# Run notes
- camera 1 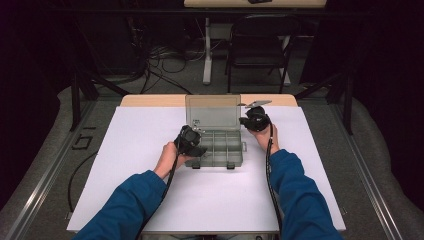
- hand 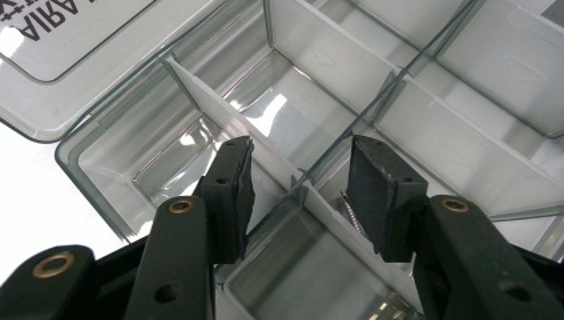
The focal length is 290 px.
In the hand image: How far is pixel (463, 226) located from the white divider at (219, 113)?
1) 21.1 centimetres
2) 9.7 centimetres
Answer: 2)
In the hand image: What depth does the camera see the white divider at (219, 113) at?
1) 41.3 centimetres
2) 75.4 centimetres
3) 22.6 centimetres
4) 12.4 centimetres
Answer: 4)
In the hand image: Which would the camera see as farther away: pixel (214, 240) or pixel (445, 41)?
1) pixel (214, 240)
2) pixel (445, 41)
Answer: 2)
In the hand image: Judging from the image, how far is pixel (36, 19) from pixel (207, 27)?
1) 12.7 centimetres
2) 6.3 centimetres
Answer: 1)
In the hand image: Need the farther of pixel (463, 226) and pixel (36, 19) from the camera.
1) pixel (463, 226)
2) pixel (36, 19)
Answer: 2)
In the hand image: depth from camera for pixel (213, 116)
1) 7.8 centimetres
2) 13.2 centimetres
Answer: 2)
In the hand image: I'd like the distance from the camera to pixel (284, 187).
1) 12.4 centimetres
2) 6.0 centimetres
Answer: 1)
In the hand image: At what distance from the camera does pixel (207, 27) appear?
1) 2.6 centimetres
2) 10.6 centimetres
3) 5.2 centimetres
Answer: 2)
